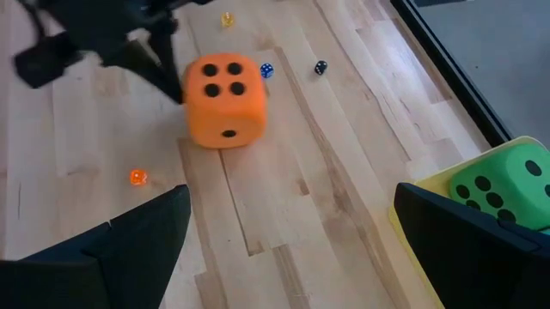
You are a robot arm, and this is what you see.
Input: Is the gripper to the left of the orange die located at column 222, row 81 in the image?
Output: No.
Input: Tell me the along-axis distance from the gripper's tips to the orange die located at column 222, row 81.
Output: 19.1 centimeters.
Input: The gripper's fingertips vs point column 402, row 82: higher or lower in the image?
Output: Lower.
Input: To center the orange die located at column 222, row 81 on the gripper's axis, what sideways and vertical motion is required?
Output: Left 6.2 centimeters; up 2.5 centimeters.
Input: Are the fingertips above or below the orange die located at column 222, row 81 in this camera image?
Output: Below.
